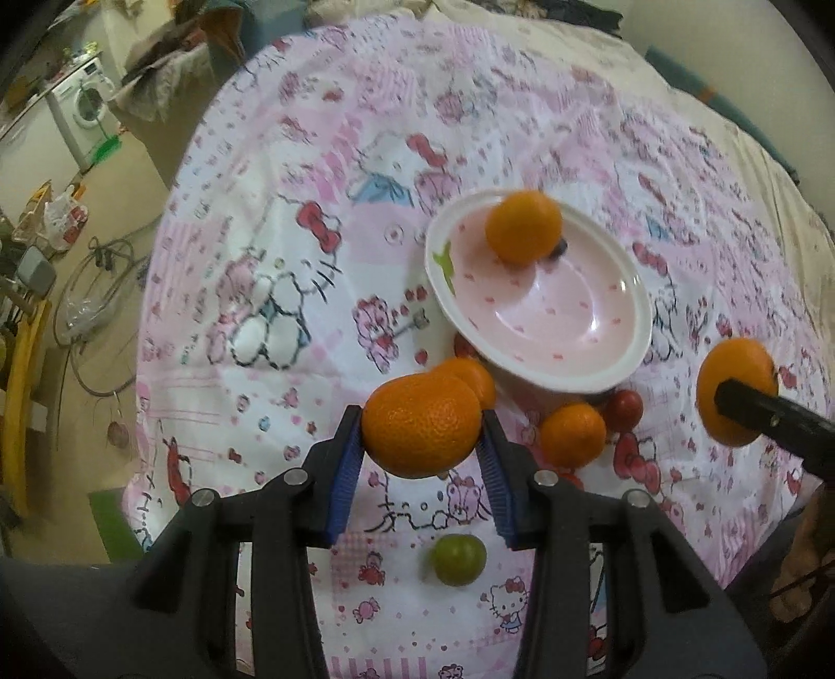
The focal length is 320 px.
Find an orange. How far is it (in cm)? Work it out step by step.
Pixel: (421, 423)
Opposite edges: (362, 436), (481, 414)
Size in pixels = √((481 − 362)² + (436 − 414)²) = 121 px
True size ≈ 4.1 cm
Depth = focal length × true size ÷ size in pixels = 320 × 4.1 ÷ 121 = 10.8 cm
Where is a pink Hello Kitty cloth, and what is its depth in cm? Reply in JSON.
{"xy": [288, 295], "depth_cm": 18.8}
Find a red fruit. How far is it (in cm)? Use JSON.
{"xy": [621, 413], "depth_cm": 18.6}
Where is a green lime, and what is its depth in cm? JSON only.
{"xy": [459, 557], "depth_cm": 13.7}
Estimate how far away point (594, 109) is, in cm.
39.9
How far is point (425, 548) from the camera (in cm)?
15.3
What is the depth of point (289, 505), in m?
0.066
